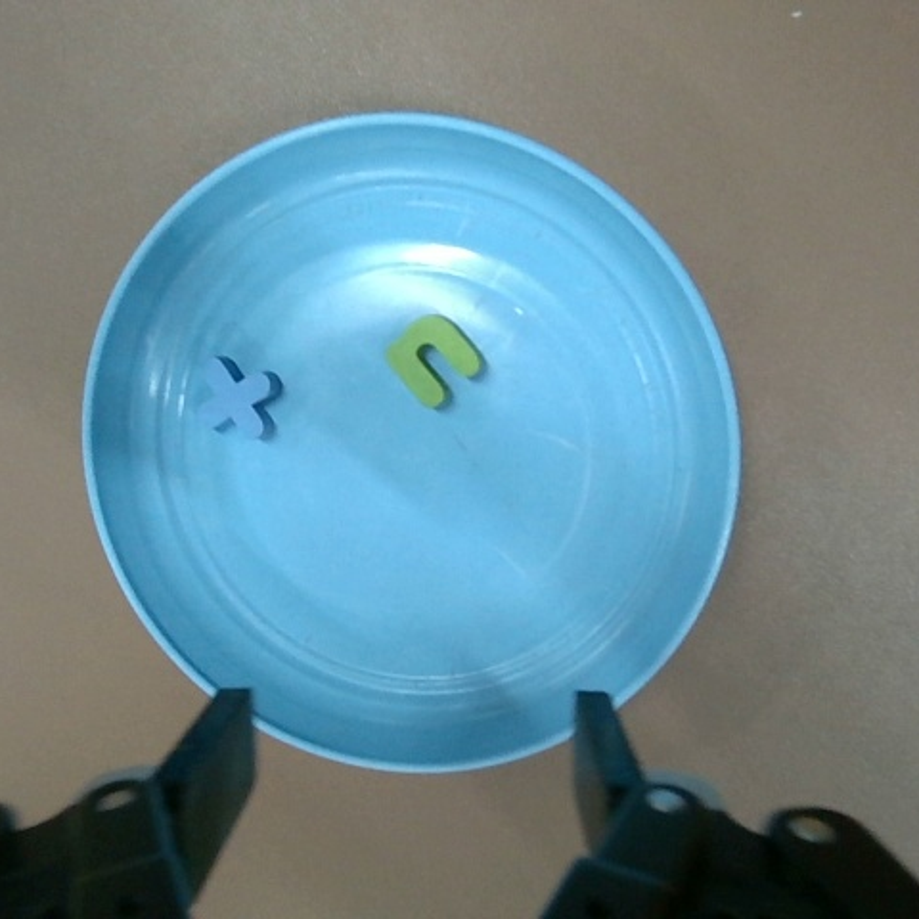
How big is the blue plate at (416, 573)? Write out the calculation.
Physical span ~ 19.7 cm
Edges: (411, 113), (411, 770)
Apparent span = 770 - 113 = 657 px
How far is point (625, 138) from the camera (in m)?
0.218
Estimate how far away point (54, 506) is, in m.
0.268
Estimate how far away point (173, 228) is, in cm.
21.6
